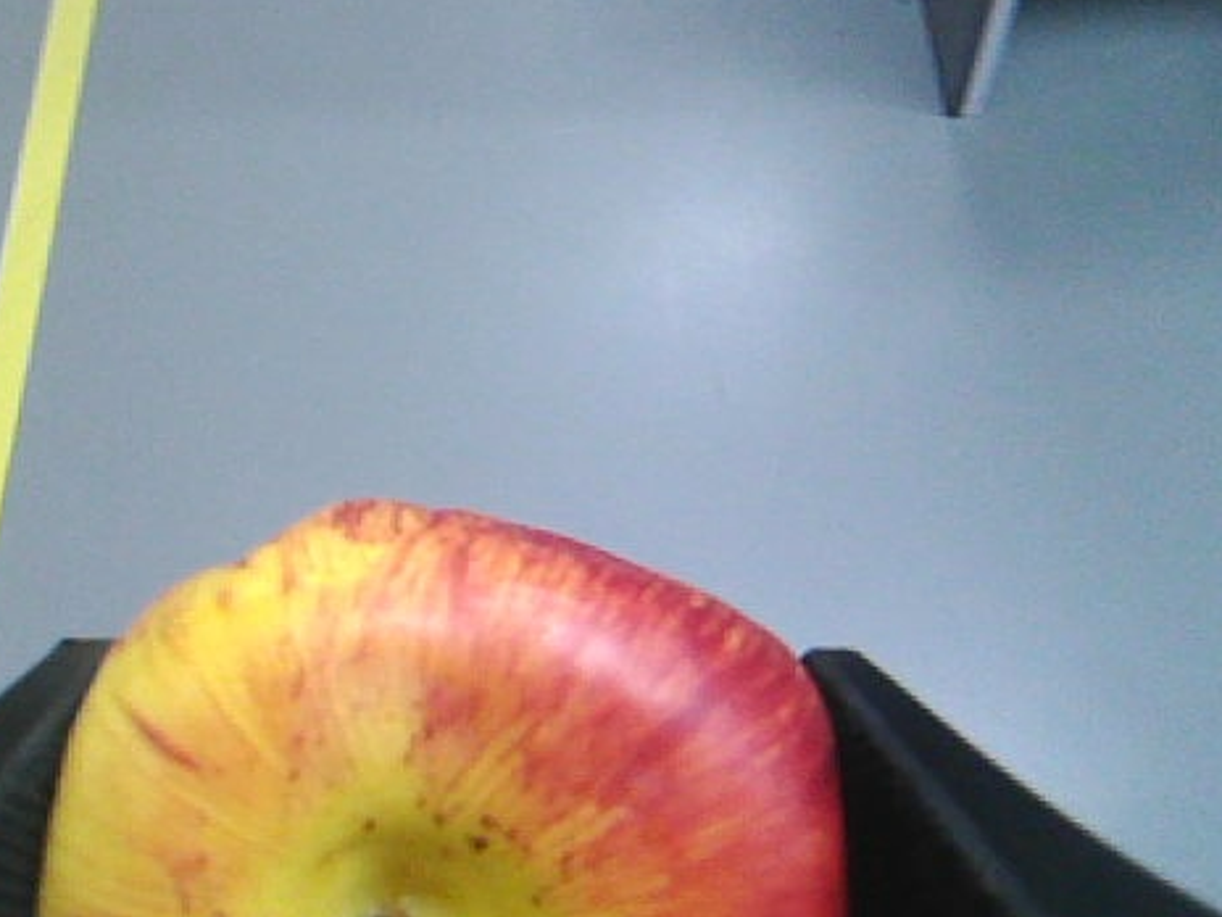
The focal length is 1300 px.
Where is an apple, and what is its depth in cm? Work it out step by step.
Pixel: (443, 799)
Edge pixels: (56, 794), (838, 794)
Apparent span = 838 − 56 = 782 px
Real span ≈ 5.9 cm
Distance = focal length × real span / apparent span = 1300 × 5.9 / 782 = 9.8 cm
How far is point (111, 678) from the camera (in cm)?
10.2
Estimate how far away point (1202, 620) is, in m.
1.119
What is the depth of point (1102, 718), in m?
1.095
